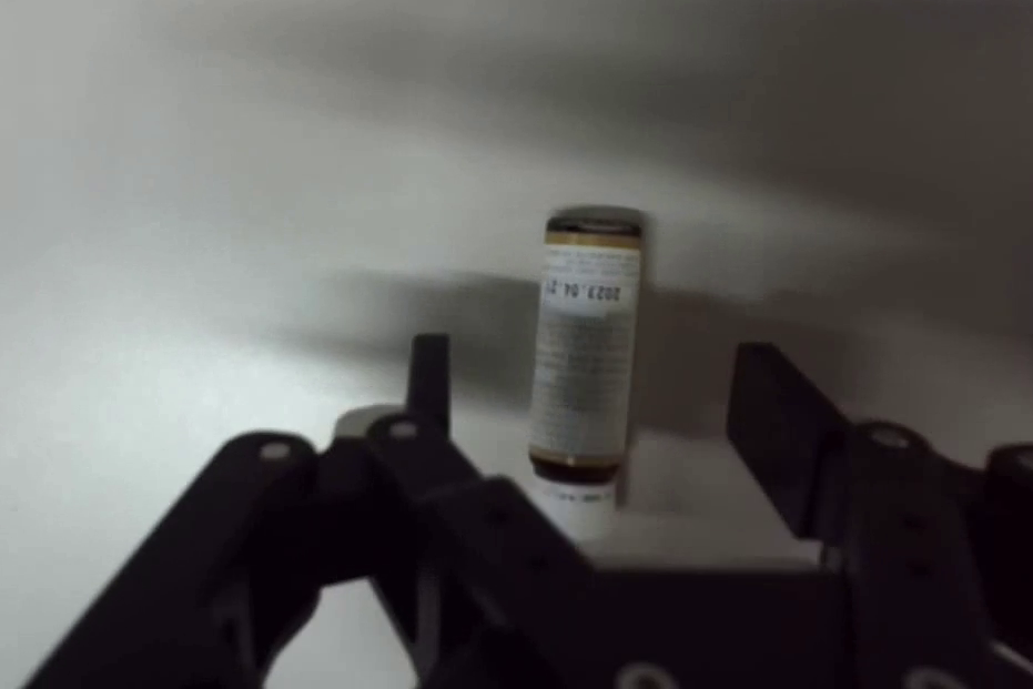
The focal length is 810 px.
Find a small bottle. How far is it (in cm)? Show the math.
Location: (594, 235)
Opposite edges: (534, 369), (630, 377)
Apparent size = sqrt((630 - 534)^2 + (377 - 369)^2) = 96 px
True size: about 2.3 cm
Depth = focal length * true size / apparent size = 810 * 2.3 / 96 = 19.4 cm
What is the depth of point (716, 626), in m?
0.087
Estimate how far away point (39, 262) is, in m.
0.213
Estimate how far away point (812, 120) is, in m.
0.209
